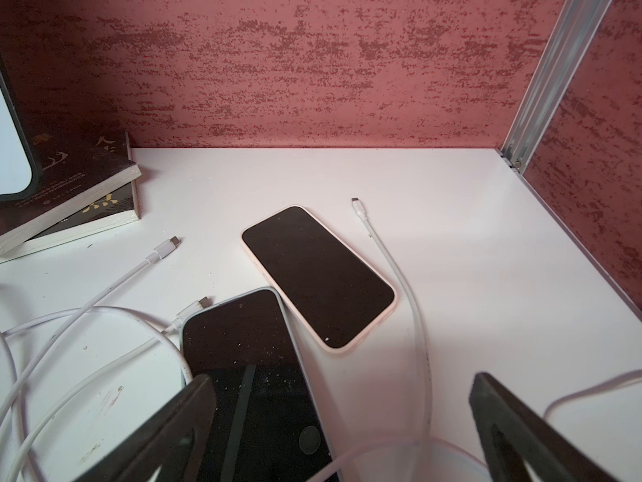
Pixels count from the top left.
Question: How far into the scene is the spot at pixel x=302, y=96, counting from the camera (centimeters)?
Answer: About 39.0 centimeters.

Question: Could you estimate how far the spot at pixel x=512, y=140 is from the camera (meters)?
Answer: The spot at pixel x=512, y=140 sits about 0.401 meters away.

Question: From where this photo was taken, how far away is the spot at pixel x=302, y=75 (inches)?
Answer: Roughly 14.7 inches from the viewpoint.

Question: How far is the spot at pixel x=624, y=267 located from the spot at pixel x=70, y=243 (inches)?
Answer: Roughly 22.8 inches in a straight line.

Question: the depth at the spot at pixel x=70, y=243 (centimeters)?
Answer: 29.0 centimeters.

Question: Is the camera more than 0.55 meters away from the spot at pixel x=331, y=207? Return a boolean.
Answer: False

